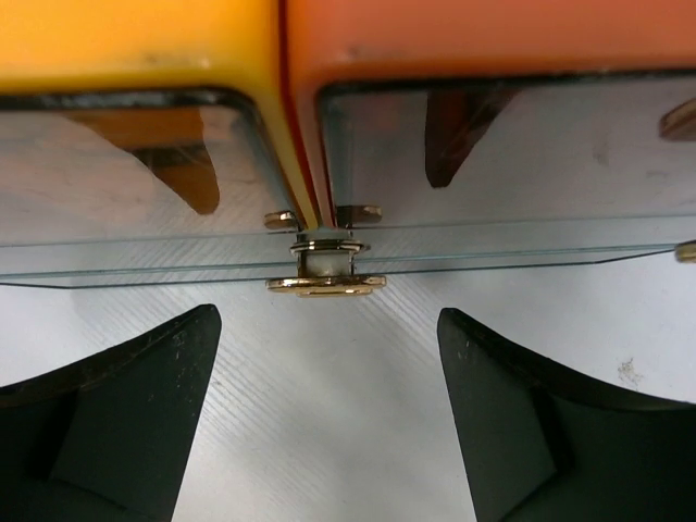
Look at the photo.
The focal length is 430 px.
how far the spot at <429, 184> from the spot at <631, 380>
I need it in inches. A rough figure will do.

10 inches

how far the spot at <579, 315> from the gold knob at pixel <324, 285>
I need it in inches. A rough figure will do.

8 inches

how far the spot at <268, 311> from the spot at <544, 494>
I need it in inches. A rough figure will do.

8 inches

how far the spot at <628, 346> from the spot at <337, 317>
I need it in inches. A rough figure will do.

7 inches

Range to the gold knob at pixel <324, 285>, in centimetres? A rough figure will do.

14 centimetres

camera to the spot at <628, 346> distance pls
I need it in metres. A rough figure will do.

0.26 metres

